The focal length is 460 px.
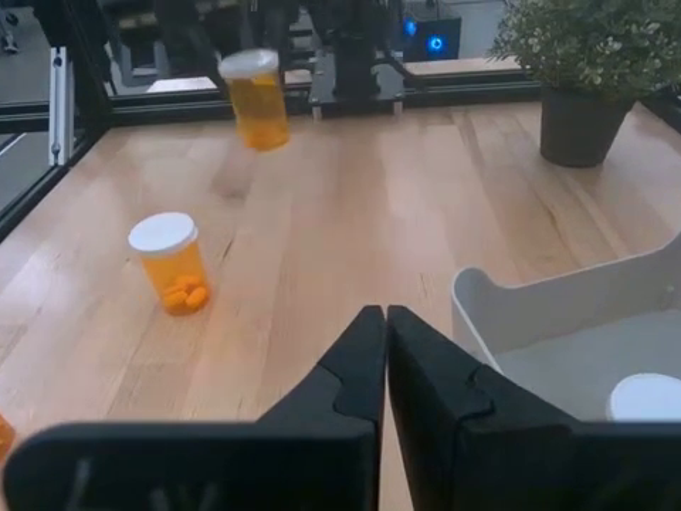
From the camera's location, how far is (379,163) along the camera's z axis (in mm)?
503

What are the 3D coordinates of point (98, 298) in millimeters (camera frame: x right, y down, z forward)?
(-193, 35, 365)

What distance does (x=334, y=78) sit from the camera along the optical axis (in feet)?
2.080

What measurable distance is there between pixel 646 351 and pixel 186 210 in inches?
15.78

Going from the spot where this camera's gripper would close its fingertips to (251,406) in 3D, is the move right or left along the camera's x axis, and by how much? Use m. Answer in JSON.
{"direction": "left", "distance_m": 0.065}

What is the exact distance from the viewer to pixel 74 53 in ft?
1.894

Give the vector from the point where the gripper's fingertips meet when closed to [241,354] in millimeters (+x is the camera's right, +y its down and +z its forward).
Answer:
(-78, 48, 202)

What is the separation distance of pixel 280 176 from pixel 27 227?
0.257 metres

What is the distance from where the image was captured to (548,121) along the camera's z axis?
0.459 m

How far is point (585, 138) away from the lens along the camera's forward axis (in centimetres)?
44.2

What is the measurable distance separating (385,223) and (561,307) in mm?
169

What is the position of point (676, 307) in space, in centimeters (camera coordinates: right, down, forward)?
(23.3, 3.6, 31.4)

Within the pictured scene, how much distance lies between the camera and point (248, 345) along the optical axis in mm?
318

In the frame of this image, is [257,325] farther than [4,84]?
No

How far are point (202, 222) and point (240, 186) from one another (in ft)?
0.223

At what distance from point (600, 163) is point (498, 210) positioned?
0.144 m

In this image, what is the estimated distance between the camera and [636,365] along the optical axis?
28.2 cm

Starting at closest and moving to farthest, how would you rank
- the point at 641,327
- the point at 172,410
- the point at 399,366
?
1. the point at 399,366
2. the point at 172,410
3. the point at 641,327

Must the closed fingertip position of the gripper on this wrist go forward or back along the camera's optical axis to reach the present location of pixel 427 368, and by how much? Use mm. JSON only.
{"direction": "back", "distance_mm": 35}

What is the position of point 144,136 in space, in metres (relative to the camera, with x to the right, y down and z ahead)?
(-0.261, -0.157, 0.606)

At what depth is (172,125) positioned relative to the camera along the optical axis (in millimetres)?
629

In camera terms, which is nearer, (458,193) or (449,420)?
(449,420)

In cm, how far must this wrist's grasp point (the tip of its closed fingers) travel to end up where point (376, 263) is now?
26.7

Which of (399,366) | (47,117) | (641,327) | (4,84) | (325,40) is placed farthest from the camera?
(4,84)

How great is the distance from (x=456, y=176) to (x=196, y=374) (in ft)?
1.035

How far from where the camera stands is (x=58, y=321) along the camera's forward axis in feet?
1.142

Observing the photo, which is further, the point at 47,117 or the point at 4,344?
the point at 47,117
